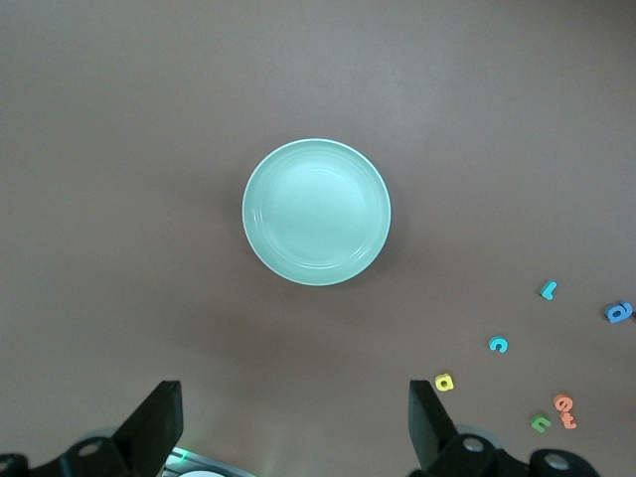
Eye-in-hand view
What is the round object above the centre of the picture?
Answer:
It is a plate with a raised rim.
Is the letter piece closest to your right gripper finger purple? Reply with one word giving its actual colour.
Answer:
Yellow.
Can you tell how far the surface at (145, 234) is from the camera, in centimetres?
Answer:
55.5 cm.
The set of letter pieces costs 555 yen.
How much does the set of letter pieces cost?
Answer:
555 yen.
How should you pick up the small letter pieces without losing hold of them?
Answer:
Close your fingers gently around one piece at a time, keeping low to the surface.
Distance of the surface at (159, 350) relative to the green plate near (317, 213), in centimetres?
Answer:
33.4 cm.
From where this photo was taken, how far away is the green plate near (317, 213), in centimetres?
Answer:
52.7 cm.
